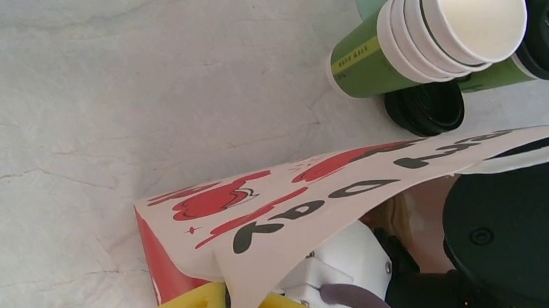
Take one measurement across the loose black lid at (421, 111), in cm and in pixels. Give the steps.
Real size ≈ 8.3 cm
Opposite edges: (391, 119), (463, 101)
Size in the image = sqrt((463 - 391)^2 + (119 - 101)^2) = 74 px
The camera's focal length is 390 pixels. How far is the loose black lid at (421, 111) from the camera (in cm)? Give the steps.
Depth = focal length * real size / size in the image = 390 * 8.3 / 74 = 43.7 cm
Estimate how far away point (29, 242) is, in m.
0.299
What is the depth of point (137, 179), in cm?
33.3
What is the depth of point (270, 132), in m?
0.382
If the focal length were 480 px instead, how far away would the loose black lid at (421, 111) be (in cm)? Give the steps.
Depth = focal length * real size / size in the image = 480 * 8.3 / 74 = 53.8 cm
